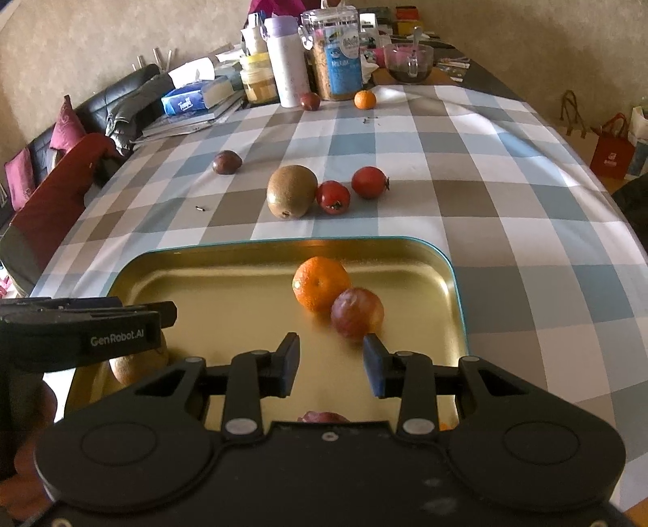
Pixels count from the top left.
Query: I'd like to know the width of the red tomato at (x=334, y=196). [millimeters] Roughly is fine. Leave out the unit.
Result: 33
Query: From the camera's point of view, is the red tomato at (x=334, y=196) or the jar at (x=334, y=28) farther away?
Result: jar
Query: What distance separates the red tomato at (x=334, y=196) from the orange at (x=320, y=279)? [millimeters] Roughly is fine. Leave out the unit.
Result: 104
